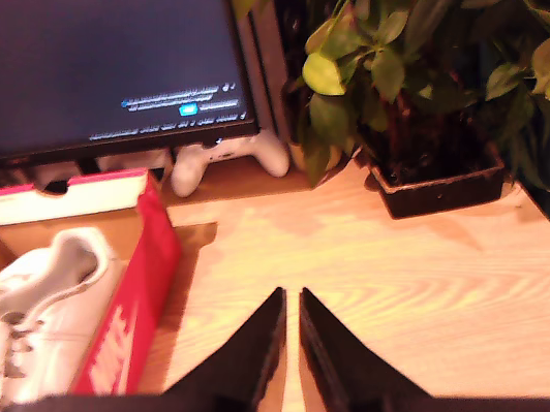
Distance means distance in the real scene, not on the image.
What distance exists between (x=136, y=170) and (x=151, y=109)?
0.066 meters

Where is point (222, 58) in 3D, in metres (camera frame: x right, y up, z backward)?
(-0.050, 0.141, -0.447)

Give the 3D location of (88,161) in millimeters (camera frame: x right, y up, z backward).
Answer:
(-220, 53, -562)

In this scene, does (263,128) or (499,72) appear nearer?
(499,72)

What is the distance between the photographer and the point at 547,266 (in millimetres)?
402

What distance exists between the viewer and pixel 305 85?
544mm

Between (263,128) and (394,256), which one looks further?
(263,128)

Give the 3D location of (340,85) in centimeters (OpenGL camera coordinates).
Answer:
(6.0, 11.1, -42.8)

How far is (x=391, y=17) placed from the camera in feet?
1.273

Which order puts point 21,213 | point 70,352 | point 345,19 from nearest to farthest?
point 70,352
point 345,19
point 21,213

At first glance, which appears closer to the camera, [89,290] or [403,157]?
[89,290]

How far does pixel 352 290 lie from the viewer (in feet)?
1.406

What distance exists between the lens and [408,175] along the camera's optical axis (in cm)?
52.6

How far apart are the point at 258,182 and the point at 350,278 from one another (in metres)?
0.223

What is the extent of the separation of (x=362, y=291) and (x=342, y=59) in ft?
0.693

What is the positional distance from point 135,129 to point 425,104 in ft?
0.965

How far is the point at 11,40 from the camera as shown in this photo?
46.2cm

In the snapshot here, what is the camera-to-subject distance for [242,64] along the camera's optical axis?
45.0cm

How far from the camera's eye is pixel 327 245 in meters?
0.487

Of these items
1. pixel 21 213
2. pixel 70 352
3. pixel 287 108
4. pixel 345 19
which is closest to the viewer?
pixel 70 352

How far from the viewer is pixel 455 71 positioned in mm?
451

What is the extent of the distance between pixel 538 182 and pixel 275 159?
30.3 centimetres

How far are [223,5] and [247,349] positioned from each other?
39.1 centimetres
